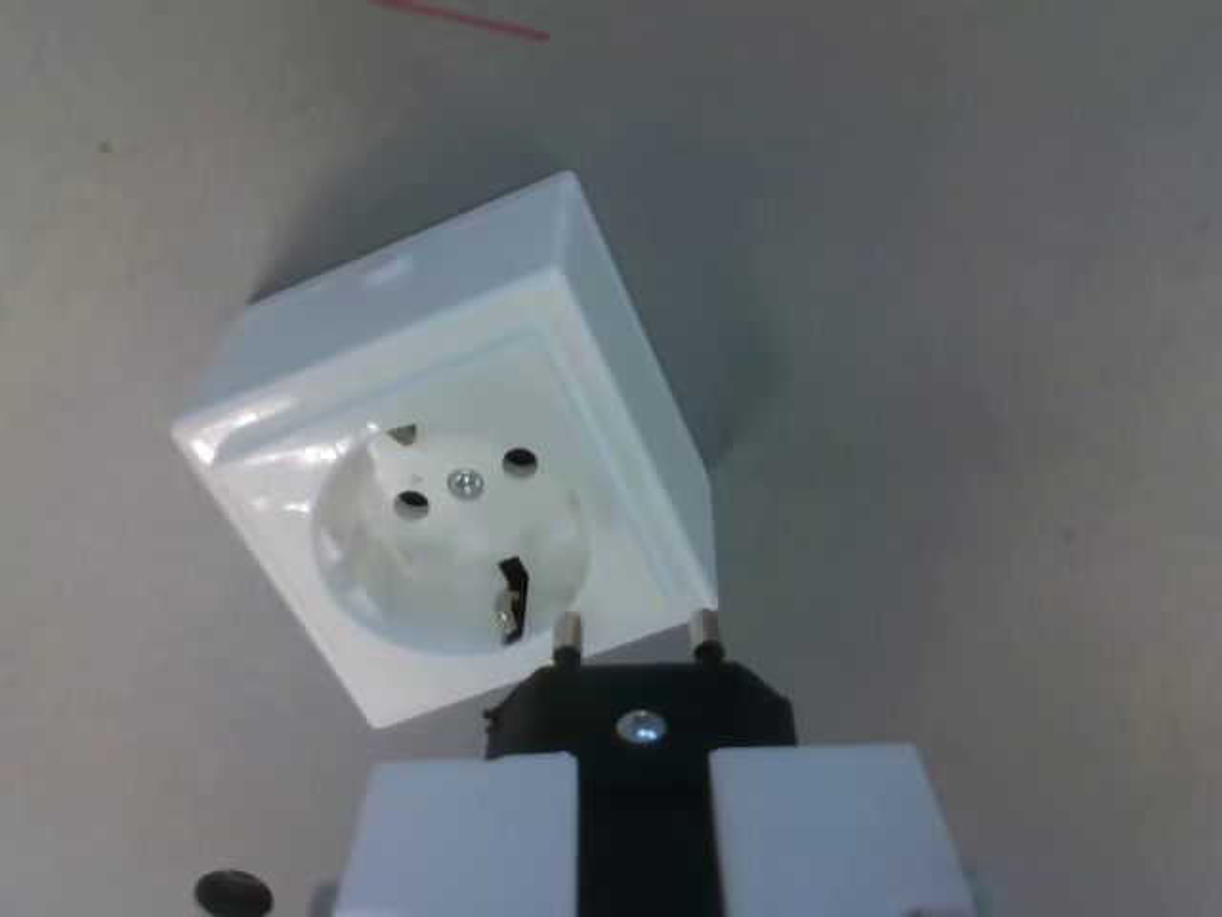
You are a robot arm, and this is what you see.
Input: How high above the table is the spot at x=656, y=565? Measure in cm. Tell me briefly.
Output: It's 5.0 cm up.
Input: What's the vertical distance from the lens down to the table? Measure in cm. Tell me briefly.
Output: The camera is at 19.4 cm.
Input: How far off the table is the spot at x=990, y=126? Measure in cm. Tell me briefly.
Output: Its height is 0.0 cm.
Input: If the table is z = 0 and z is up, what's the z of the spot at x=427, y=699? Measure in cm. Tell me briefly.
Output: It's 5.1 cm up.
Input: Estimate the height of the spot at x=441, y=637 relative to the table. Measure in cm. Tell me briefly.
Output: It's 4.9 cm up.
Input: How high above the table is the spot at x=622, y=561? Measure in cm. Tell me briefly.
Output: It's 5.1 cm up.
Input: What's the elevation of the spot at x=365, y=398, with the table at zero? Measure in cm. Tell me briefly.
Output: It's 5.2 cm up.
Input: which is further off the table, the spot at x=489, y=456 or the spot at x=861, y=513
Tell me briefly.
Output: The spot at x=489, y=456 is higher.
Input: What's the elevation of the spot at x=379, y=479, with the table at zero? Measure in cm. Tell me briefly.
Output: Its height is 3.7 cm.
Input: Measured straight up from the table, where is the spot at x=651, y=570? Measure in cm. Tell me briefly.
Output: It's 5.0 cm up.
